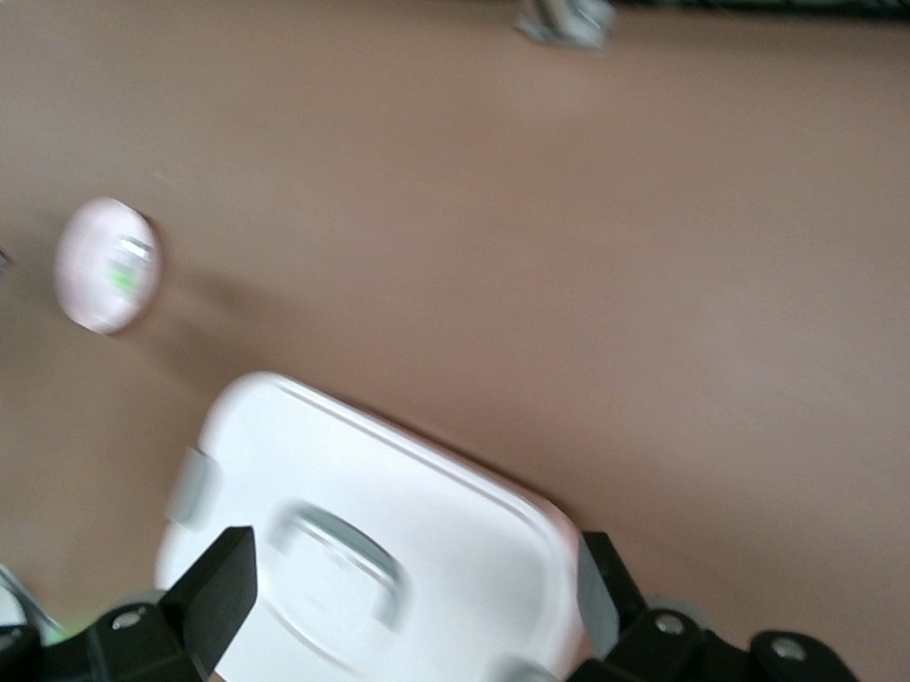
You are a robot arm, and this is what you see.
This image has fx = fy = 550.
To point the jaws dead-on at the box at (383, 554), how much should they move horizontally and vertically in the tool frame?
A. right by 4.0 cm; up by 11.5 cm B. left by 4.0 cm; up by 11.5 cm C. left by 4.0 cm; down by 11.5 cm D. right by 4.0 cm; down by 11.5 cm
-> C
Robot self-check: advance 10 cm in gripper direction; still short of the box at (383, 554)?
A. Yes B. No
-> A
